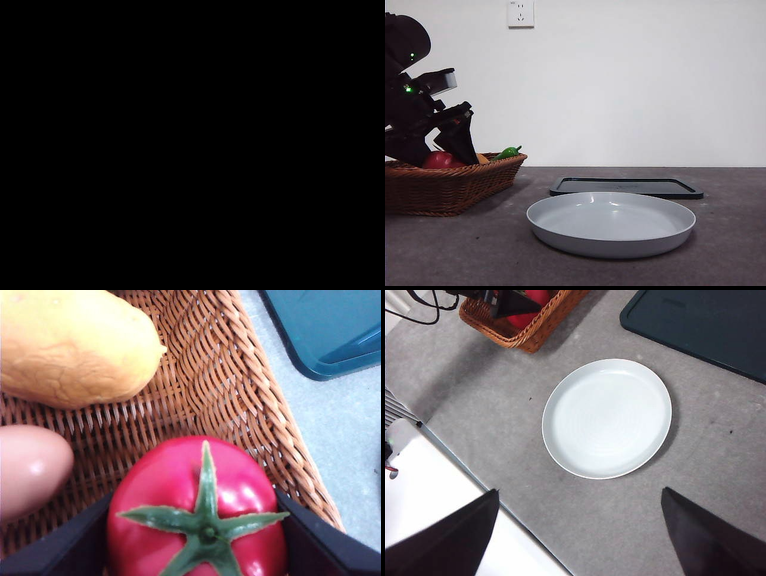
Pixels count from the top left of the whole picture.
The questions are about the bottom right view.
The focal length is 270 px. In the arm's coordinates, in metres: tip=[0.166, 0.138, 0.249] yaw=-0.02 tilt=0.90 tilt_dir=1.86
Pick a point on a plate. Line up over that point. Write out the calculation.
Plate: at (606, 418)
Spot straight below the gripper: (647, 542)
Error right in the picture ≈ -0.039 m
Error up in the picture ≈ 0.167 m
Picture right, in the arm's axes = (cos(yaw), sin(yaw)) = (cos(-0.02), sin(-0.02)) = (1.000, -0.020)
Picture up, in the arm's axes = (-sin(yaw), cos(yaw)) = (0.020, 1.000)
Move = error right * picture right + error up * picture up = -0.039 * (1.000, -0.020) + 0.167 * (0.020, 1.000) = (-0.036, 0.168) m
Goal = tip + move = (0.166, 0.138) + (-0.036, 0.168) = (0.130, 0.306) m
Length of the move = sqrt((-0.036)^2 + 0.168^2) = 0.172 m
Lined up already (within 0.02 m)? 0.172 >= 0.02, so no
